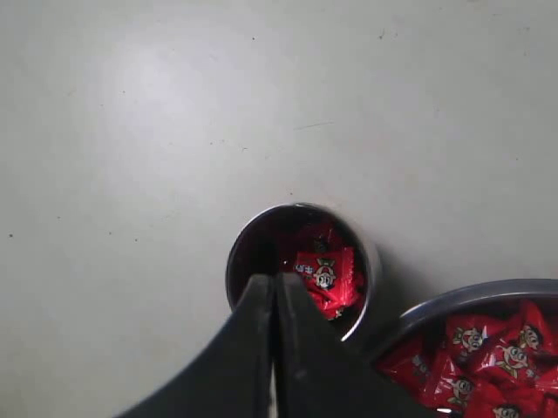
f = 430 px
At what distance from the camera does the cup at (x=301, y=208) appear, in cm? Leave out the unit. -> 19.6
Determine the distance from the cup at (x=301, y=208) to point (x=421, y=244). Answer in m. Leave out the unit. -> 0.093
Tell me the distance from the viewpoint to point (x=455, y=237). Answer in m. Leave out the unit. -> 0.246
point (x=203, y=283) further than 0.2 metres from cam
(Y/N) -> Y.
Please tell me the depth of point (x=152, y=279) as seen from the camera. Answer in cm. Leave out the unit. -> 28.6
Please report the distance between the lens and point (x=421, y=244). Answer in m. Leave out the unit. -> 0.250
